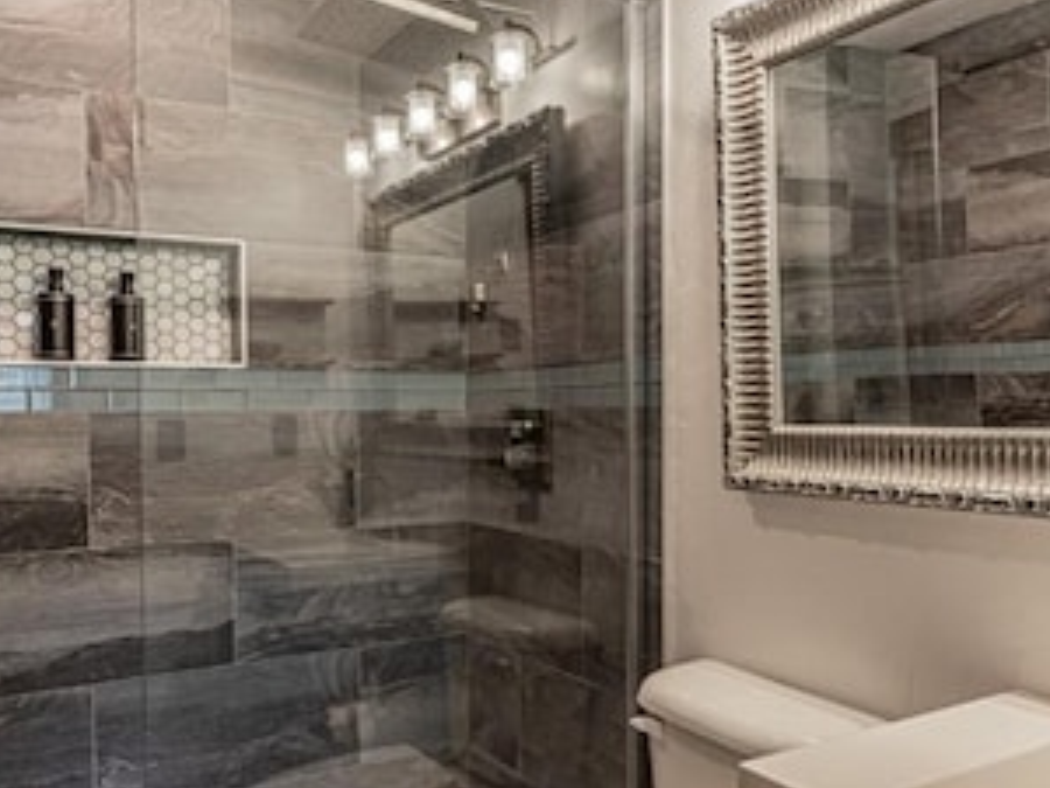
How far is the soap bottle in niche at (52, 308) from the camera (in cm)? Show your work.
Opposite edges: (55, 266), (54, 361)
True size ≈ 19.8 cm
Apparent size = √((55 - 54)² + (361 - 266)²) = 95 px
Focal length ≈ 1070 px
Depth = focal length · true size / apparent size = 1070 · 19.8 / 95 = 223.0 cm
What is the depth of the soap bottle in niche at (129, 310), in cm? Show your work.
Opposite edges: (127, 269), (127, 362)
True size ≈ 19.8 cm
Apparent size = 362 - 269 = 93 px
Depth = focal length · true size / apparent size = 1070 · 19.8 / 93 = 227.8 cm
